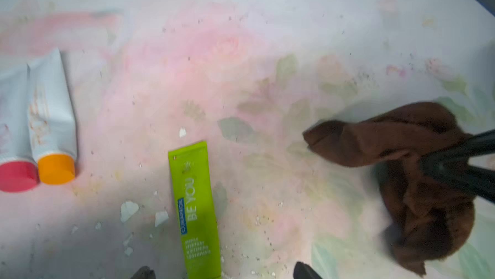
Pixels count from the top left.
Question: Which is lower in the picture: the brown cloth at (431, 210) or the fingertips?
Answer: the fingertips

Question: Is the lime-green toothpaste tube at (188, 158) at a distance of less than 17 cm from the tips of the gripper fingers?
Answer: yep

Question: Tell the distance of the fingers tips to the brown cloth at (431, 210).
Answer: 19.4 cm

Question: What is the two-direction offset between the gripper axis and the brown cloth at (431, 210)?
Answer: right by 18.2 cm / down by 2.2 cm

